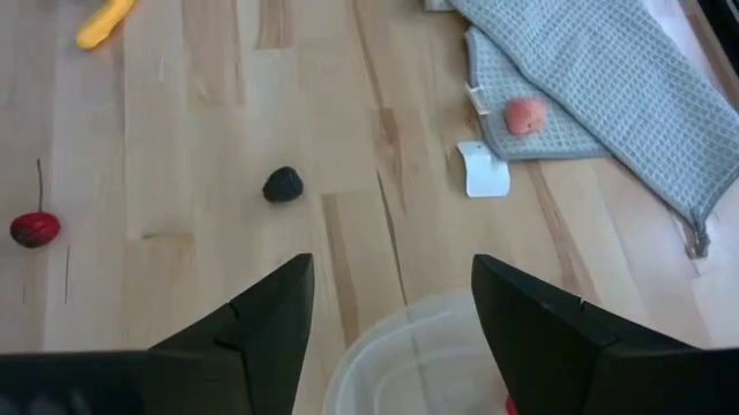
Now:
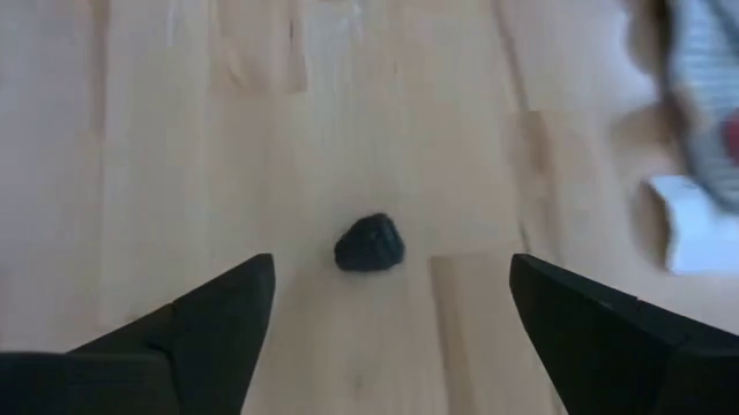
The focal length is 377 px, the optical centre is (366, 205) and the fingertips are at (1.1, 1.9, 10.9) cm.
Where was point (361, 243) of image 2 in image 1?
[276, 184]
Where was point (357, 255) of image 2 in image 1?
[274, 191]
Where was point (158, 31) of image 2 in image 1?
[154, 72]
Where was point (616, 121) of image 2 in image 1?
[438, 111]
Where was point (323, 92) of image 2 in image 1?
[257, 103]
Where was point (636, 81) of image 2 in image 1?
[451, 87]
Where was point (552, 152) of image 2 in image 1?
[399, 131]
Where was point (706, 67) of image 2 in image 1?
[491, 77]
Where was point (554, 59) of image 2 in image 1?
[400, 77]
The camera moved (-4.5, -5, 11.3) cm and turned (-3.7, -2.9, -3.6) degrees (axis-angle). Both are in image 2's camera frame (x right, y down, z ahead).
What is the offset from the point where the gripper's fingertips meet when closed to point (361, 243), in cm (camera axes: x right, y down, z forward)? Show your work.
In image 1: (276, 184)
Lens distortion: small
Without the rotation = (276, 184) rotated by (3.7, 2.9, 3.6) degrees = (298, 155)
Shift in y = 155 - 243 = -88 px
Pixels from centre = 155 - 205 = -50 px
Depth = (focal length * move down - pixels from centre * move ahead) / shift = (377 * (-5) - (-50) * 11.3) / (-88) = (-1885 - (-565)) / (-88) = -1320 / (-88) = 15.0 cm
Right of the camera = (x - centre x) * depth / focal length = (361 - 366) * 15.0 / 377 = -0.2 cm
Down from the camera = (y - centre y) * depth / focal length = (243 - 205) * 15.0 / 377 = 1.5 cm
Offset = (right, down, depth) - fingertips = (-0.2, 1.5, 15.0) - (1.1, 1.9, 10.9) = (-1.3, -0.4, 4.1) cm
Between the fingers? no
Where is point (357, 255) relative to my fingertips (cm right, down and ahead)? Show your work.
In image 1: (274, 191)
Lens distortion: small
Without the rotation = (274, 191) rotated by (3.7, 2.9, 3.6) degrees = (295, 162)
Shift in y = 162 - 255 = -93 px
Pixels from centre = 162 - 205 = -43 px
Depth = (focal length * move down - pixels from centre * move ahead) / shift = (377 * (-5) - (-43) * 11.3) / (-93) = (-1885 - (-485.9)) / (-93) = -1399.1 / (-93) = 15.0 cm
Right of the camera = (x - centre x) * depth / focal length = (357 - 366) * 15.0 / 377 = -0.4 cm
Down from the camera = (y - centre y) * depth / focal length = (255 - 205) * 15.0 / 377 = 2.0 cm
Offset = (right, down, depth) - fingertips = (-0.4, 2.0, 15.0) - (1.1, 1.9, 10.9) = (-1.5, 0.1, 4.1) cm
Between the fingers? no
